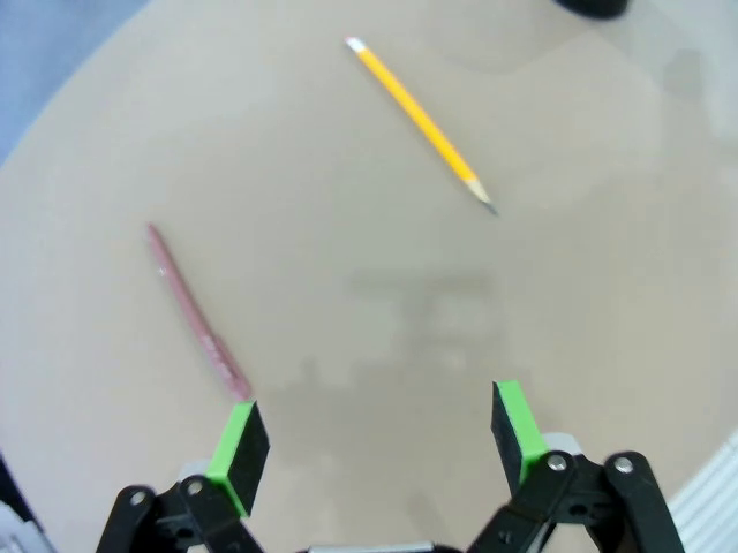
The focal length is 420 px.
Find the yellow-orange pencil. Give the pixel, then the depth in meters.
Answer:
[420,125], 0.248 meters

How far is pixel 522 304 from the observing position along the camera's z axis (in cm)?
23.6

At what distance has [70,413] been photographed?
0.270 metres

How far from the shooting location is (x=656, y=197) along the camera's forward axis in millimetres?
228

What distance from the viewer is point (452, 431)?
236 mm

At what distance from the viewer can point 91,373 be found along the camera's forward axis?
26.9 cm

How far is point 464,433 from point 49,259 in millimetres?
353

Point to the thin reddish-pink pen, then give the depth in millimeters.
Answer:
(196, 315), 259 millimeters

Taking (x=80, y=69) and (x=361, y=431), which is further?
(x=80, y=69)

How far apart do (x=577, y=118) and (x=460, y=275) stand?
13.4cm

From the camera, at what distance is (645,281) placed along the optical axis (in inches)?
8.93

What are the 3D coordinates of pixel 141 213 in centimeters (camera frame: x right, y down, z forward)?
(-16.9, -5.3, 27.2)

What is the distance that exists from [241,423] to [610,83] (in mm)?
301

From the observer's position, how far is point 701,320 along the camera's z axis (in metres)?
0.219

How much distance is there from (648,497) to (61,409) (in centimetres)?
38.5

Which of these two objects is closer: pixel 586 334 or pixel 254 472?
pixel 254 472

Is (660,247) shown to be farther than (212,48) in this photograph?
No

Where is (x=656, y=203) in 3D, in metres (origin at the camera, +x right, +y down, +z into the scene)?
(0.188, -0.054, 0.228)

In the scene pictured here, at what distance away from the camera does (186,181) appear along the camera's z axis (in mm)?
269
